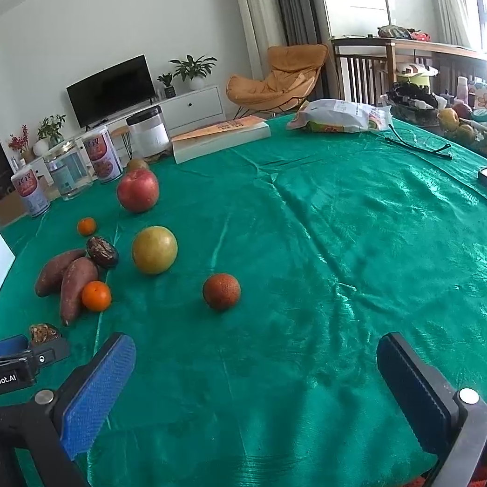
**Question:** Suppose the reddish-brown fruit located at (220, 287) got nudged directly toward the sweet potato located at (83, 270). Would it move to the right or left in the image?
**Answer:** left

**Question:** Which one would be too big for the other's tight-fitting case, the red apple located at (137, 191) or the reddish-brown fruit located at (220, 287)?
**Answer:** the red apple

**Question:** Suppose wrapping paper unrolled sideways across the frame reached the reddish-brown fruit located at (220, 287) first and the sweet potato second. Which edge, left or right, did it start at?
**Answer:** right

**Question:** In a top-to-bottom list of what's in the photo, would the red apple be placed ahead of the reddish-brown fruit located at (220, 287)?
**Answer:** yes

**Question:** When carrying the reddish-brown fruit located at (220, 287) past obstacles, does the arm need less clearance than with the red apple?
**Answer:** yes

